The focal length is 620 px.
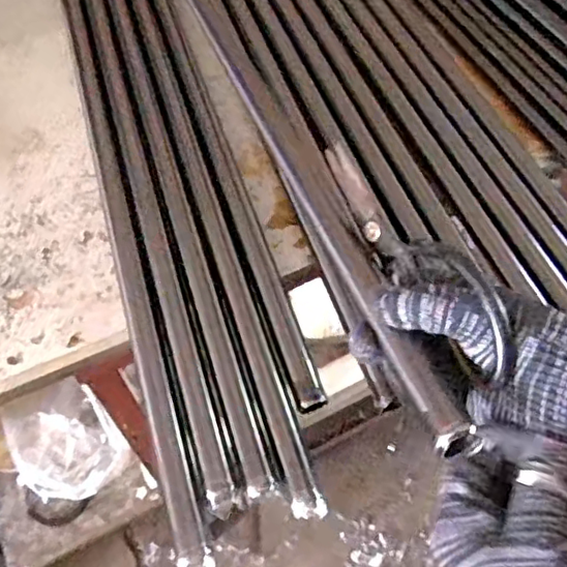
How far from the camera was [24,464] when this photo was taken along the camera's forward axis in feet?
3.263

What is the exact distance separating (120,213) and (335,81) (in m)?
0.265

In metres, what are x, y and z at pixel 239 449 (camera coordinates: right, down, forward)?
(-0.030, 0.115, 0.442)

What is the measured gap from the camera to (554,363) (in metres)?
0.309

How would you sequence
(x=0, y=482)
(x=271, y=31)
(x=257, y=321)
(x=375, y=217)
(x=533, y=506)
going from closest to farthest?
(x=533, y=506) < (x=375, y=217) < (x=257, y=321) < (x=271, y=31) < (x=0, y=482)

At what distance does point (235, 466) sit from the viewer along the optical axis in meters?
0.435

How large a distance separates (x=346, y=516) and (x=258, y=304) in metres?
0.834

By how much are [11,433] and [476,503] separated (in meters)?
0.858

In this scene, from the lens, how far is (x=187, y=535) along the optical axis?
41.8 cm

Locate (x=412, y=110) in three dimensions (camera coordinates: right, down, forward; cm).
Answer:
(13.1, -17.6, 61.8)

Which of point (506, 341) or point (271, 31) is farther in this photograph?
point (271, 31)

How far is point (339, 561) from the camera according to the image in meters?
1.180

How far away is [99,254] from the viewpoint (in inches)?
21.91

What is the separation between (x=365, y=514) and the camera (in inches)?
47.55

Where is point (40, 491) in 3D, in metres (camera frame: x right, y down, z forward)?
(-0.352, 0.302, 0.946)

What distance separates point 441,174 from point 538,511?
362 mm

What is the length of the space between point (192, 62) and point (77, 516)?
72.9 centimetres

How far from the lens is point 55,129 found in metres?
0.637

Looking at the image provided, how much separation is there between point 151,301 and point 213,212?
3.99 inches

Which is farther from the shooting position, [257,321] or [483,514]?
[257,321]

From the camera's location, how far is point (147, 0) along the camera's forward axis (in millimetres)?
711

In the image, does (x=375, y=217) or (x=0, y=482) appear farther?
(x=0, y=482)

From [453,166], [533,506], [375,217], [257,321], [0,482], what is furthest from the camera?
[0,482]
